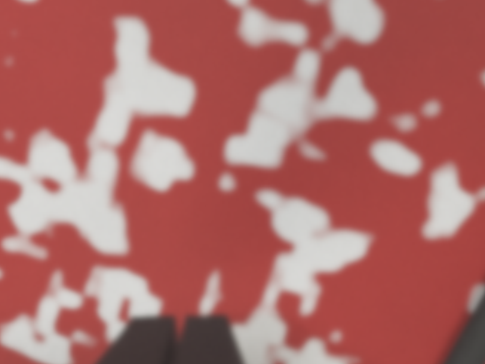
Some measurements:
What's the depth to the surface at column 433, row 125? Roughly 7.6 cm
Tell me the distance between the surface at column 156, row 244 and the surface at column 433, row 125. Roughly 4.2 cm
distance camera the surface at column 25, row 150 Roughly 8.2 cm
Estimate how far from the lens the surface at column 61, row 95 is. Roughly 8.0 cm
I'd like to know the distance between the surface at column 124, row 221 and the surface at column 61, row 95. Roughly 1.9 cm
